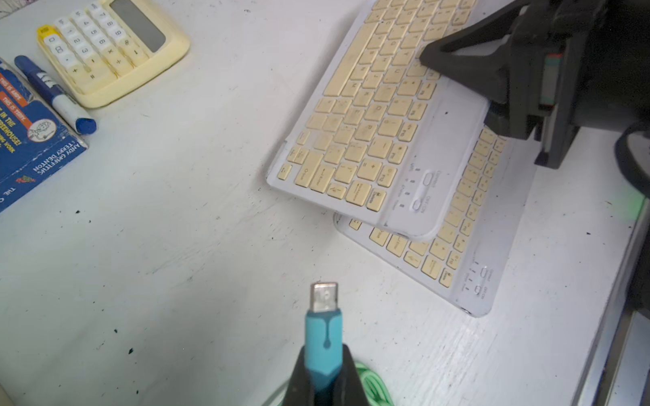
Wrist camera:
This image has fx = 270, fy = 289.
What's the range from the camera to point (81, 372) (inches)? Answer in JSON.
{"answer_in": 7.9}

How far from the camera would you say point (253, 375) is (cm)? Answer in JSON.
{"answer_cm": 20.2}

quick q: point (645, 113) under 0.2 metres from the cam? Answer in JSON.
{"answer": true}

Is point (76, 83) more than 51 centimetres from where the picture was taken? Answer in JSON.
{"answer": false}

